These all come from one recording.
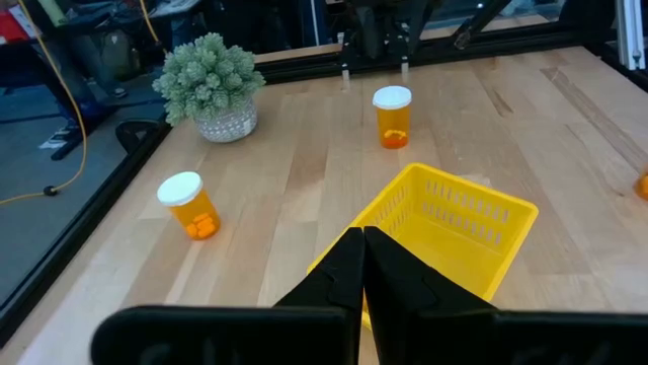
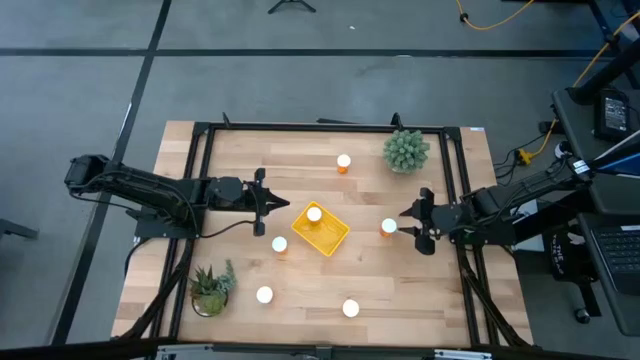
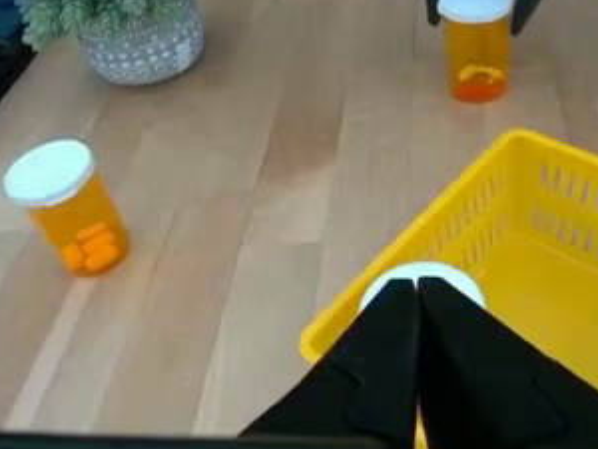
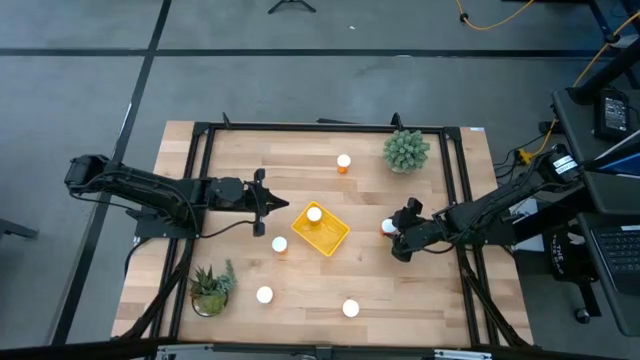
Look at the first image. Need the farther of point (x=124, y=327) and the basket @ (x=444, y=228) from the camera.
The basket @ (x=444, y=228)
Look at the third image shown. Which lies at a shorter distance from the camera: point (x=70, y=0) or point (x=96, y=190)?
Point (x=96, y=190)
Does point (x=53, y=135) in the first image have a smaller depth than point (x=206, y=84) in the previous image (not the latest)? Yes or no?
No
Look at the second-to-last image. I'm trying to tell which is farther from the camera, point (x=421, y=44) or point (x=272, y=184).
Point (x=421, y=44)
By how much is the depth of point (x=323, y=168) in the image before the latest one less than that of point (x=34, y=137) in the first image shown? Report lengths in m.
2.202 m
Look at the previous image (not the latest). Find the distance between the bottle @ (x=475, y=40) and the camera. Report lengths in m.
0.377 m
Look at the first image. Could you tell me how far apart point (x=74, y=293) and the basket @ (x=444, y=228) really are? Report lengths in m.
0.372 m
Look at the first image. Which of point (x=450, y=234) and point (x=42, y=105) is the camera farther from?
Point (x=42, y=105)
